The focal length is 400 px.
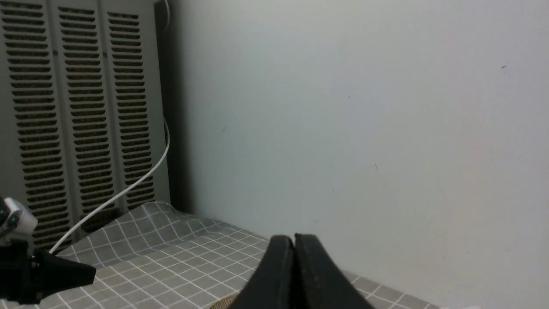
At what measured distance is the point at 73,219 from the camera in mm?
806

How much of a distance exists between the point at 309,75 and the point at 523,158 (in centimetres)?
33.6

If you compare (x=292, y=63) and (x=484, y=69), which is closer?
(x=484, y=69)

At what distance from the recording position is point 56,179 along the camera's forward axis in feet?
2.549

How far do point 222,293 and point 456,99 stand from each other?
43.8 cm

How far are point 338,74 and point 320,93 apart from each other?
4.7 cm

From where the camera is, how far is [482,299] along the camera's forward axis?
9.6 cm

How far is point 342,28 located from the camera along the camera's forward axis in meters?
0.609

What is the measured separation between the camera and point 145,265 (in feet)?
2.305

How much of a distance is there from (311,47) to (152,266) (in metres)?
0.465

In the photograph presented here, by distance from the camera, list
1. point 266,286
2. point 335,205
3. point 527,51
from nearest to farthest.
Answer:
point 266,286, point 527,51, point 335,205

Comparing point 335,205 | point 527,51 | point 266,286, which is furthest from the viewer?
point 335,205

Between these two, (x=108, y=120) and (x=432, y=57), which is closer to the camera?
(x=432, y=57)

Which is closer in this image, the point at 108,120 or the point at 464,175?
the point at 464,175

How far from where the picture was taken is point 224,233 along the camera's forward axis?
862mm

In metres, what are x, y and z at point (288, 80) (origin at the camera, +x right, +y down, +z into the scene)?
(0.025, -0.131, 0.700)

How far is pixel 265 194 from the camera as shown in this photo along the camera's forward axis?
794mm

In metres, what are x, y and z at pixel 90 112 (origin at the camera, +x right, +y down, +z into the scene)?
(-0.377, -0.086, 0.812)

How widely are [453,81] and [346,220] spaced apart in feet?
0.901

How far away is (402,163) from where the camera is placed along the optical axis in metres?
0.575

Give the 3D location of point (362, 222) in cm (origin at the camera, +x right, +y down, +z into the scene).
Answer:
(14.1, 11.0, 63.9)

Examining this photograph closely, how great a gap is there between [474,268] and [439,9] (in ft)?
1.580

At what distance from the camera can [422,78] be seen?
1.758 ft
